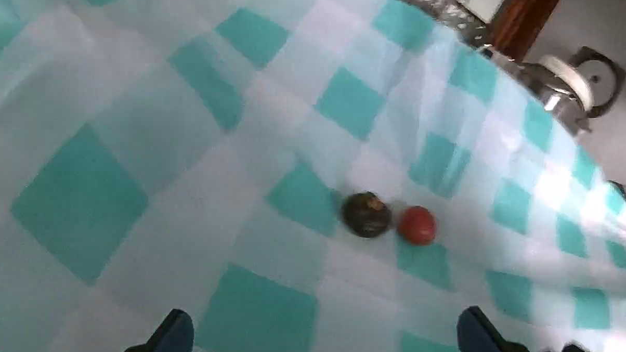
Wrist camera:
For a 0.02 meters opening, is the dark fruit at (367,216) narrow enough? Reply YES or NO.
NO
